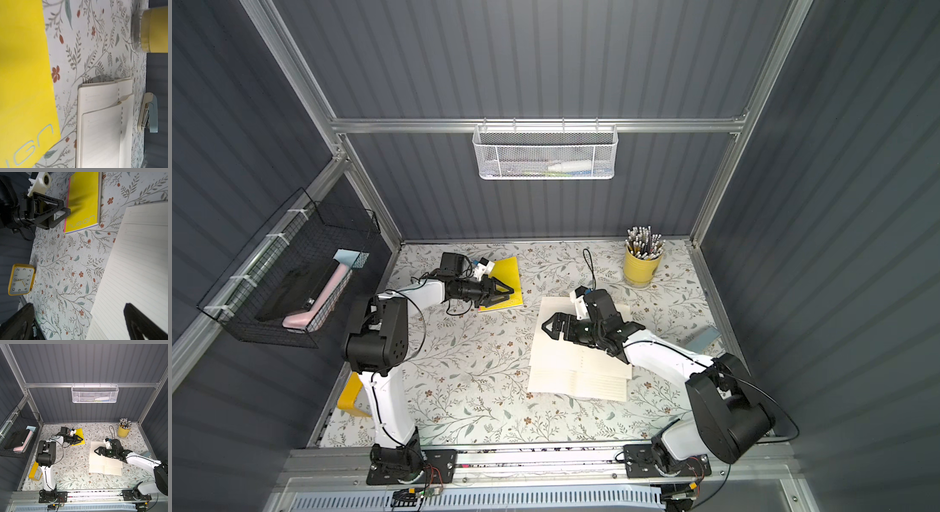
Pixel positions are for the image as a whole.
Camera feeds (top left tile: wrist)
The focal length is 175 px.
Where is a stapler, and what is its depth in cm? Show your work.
Pixel: (148, 111)
Opposite edges: (147, 128), (149, 92)
Span in pixels = √((149 - 147)² + (128 - 92)²) = 36 px
True span ≈ 13.4 cm
Distance from the camera = focal length × true span / span in pixels = 175 × 13.4 / 36 = 65.1 cm
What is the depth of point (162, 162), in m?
0.824
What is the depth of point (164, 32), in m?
0.421
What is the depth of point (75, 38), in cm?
21.9
